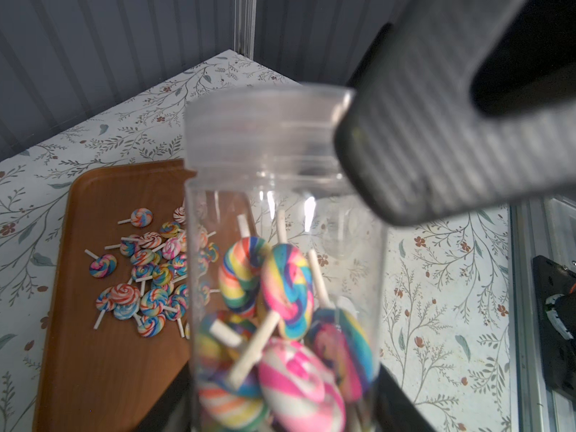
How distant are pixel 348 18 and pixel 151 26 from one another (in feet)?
1.285

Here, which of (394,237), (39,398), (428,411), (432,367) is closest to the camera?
(39,398)

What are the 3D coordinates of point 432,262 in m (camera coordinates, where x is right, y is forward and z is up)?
(0.215, 0.371, -0.065)

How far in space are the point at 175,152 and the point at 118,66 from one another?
0.186 meters

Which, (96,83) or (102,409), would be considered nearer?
(102,409)

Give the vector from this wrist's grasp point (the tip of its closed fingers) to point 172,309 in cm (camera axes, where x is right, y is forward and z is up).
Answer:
(-12.3, 16.4, -4.5)

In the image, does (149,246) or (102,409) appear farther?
(149,246)

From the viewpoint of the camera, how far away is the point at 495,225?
0.438 m

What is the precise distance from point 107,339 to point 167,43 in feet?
1.650

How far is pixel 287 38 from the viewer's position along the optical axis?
1.957ft

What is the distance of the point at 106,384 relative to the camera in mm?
219

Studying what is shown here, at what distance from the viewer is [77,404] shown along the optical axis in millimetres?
208

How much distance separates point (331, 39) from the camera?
1.819 ft

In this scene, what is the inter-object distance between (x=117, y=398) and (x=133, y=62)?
493mm

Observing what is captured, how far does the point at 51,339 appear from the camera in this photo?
0.733 feet

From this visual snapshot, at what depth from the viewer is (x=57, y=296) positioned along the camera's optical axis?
244 millimetres

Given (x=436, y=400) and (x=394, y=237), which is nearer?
(x=436, y=400)

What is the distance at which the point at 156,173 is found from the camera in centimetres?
35.9

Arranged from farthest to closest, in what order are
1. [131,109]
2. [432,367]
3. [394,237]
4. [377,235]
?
[131,109], [394,237], [432,367], [377,235]

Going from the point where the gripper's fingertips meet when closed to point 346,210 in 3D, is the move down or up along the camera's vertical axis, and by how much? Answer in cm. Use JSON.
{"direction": "up", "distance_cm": 5.1}

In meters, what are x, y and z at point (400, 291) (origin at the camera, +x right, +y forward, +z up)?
(0.152, 0.334, -0.096)

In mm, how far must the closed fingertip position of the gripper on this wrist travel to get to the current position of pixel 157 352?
209

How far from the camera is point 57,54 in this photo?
335mm

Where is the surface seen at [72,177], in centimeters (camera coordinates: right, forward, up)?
(-30.8, 33.3, 5.1)

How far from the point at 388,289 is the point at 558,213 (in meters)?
0.439

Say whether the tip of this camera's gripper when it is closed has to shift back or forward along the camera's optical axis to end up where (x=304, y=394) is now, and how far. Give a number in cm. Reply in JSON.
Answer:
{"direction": "back", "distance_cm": 4.3}

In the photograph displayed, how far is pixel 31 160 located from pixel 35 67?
0.119 metres
